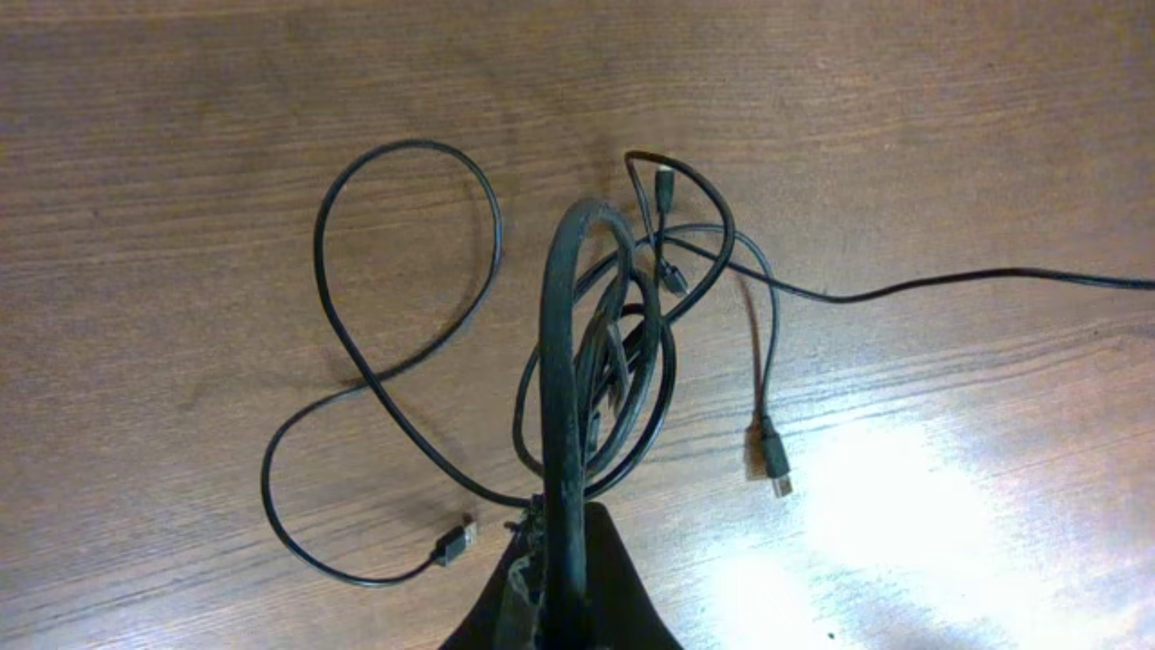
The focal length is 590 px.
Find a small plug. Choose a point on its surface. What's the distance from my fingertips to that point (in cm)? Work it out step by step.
Where the fingertips would meet: at (573, 533), depth: about 9.5 cm
Small plug: at (459, 538), depth: about 31.7 cm
Ahead = object depth - fingertip depth = 31.7 - 9.5 = 22.2 cm
Right of the fingertips: about -6.4 cm
Down from the fingertips: about 8.2 cm
Distance = sqrt(ahead^2 + right^2 + down^2) = sqrt(22.2^2 + (-6.4)^2 + 8.2^2) = 24.5 cm
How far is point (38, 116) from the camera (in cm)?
25.0
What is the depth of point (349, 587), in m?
0.311
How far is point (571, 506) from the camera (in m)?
0.082
